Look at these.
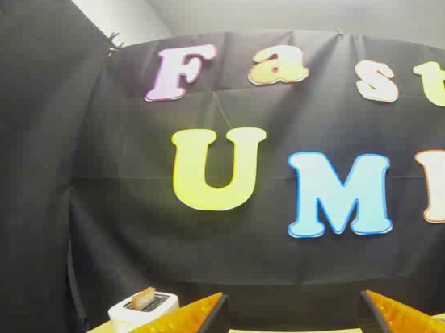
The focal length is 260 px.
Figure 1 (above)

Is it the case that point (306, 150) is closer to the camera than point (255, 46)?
Yes.
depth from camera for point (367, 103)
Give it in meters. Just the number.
0.842
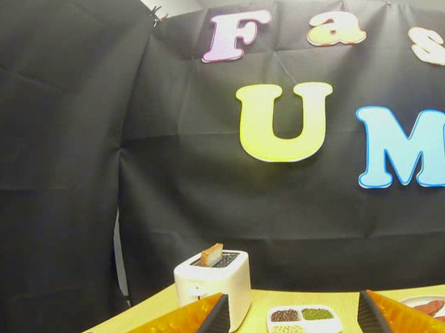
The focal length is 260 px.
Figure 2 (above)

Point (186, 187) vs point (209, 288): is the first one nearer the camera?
No.
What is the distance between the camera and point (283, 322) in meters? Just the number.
0.450
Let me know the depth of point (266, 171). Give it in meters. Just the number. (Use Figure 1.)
0.836
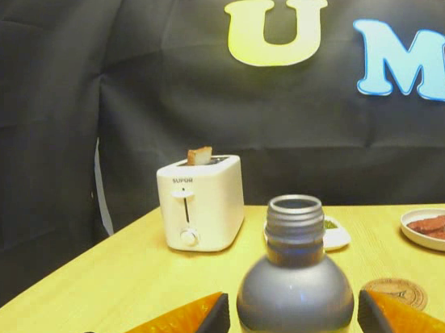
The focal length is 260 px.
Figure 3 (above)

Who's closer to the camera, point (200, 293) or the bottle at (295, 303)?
bottle at (295, 303)
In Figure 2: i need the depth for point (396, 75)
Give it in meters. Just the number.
0.735
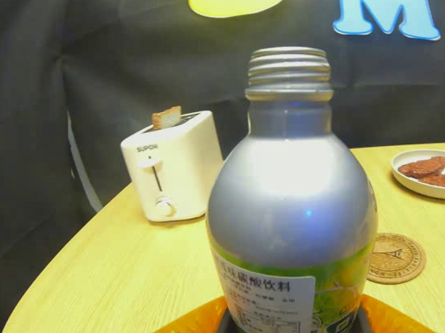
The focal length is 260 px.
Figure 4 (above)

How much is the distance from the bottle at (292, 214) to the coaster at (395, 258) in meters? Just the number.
0.248
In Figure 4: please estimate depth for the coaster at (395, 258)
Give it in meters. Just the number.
0.225
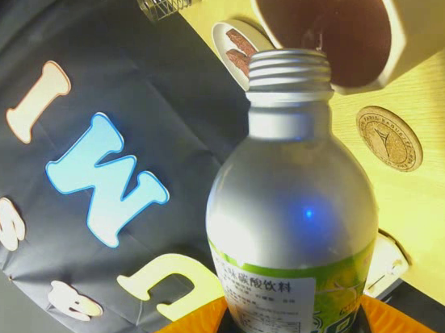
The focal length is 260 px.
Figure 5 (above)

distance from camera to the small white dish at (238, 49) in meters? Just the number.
0.453
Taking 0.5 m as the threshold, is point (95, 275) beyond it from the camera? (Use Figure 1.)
Yes.
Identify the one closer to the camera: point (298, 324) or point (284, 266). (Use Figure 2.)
point (298, 324)
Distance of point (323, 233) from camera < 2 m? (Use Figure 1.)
Yes.
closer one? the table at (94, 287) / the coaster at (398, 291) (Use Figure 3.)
coaster
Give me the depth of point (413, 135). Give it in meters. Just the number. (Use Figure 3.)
0.619
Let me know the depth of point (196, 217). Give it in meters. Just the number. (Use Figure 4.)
0.427
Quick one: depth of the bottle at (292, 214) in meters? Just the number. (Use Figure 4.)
0.068
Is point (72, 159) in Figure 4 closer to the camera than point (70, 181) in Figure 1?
Yes.
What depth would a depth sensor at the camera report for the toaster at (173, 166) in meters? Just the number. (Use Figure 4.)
0.382
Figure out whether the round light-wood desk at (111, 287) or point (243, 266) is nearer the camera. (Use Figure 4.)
point (243, 266)
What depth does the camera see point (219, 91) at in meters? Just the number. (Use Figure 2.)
0.923
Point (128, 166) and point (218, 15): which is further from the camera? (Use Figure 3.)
point (128, 166)
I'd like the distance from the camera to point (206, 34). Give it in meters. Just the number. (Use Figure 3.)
0.748
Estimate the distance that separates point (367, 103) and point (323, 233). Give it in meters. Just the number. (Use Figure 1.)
0.567
